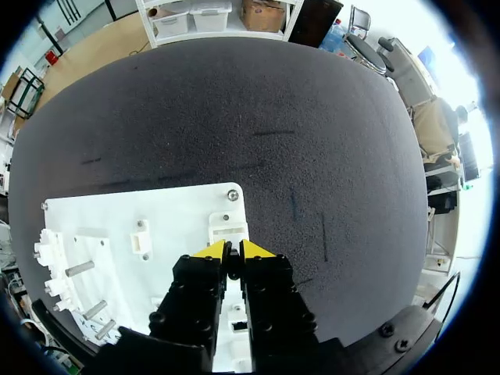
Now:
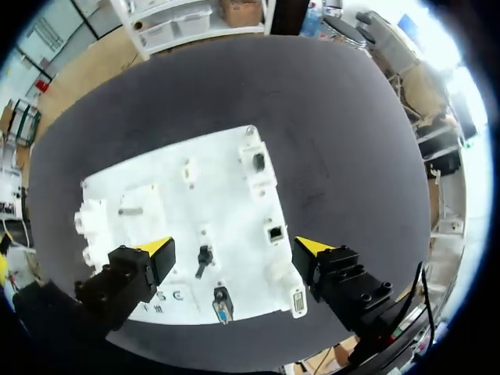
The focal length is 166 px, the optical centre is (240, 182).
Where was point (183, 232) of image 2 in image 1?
[138, 298]
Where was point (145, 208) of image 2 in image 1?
[97, 264]
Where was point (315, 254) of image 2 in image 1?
on the gripper
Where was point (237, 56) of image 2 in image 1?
[239, 64]
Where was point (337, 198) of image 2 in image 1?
[330, 282]
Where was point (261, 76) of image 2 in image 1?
[266, 100]
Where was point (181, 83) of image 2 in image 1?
[155, 96]
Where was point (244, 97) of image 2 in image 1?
[236, 130]
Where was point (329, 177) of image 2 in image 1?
[327, 259]
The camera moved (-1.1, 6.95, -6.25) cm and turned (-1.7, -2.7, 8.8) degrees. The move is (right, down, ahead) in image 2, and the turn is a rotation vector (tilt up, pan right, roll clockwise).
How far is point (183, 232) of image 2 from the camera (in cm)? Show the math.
Same point in image 1: (138, 298)
Lens distortion: too large to triangulate
Depth: about 18.2 cm
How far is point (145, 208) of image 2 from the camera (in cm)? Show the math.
Same point in image 1: (97, 264)
Lens distortion: too large to triangulate
Depth: about 17.8 cm
